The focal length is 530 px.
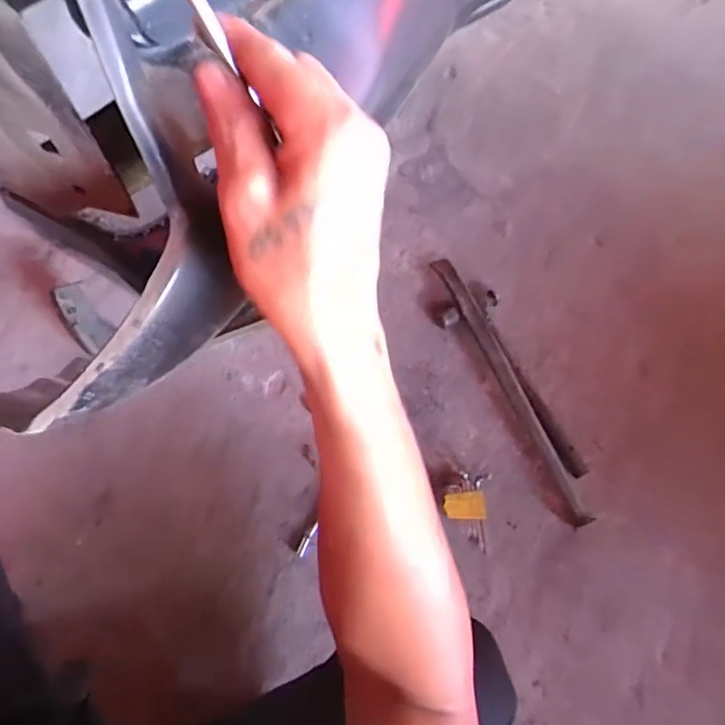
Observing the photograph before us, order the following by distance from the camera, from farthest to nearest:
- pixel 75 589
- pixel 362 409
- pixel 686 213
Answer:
pixel 686 213 > pixel 75 589 > pixel 362 409

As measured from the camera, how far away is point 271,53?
0.690ft

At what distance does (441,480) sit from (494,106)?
0.83 metres

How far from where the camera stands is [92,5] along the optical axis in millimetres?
209

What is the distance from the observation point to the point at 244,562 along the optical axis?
793 mm

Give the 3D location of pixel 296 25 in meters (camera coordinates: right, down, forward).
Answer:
(-0.038, -0.193, 0.302)

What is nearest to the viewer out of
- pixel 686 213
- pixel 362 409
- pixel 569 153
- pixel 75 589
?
pixel 362 409

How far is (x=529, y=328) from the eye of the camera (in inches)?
37.99

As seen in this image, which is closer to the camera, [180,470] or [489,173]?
[180,470]

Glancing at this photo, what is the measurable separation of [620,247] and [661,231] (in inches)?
2.75

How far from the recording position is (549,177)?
3.641 ft

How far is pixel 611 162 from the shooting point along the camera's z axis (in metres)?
1.04

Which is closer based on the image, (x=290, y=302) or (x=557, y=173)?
(x=290, y=302)

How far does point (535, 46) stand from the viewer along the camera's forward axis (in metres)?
1.15

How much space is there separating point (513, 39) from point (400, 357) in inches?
30.85

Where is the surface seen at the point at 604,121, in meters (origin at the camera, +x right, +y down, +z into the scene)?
(0.480, -0.478, 1.048)

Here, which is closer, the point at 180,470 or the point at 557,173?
the point at 180,470

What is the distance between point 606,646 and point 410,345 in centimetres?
55.8

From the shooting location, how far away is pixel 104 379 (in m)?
0.27

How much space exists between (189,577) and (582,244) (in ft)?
3.00

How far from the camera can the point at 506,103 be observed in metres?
1.16

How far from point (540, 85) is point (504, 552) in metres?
0.95

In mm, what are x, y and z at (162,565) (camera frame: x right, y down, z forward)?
(-309, 314, 814)
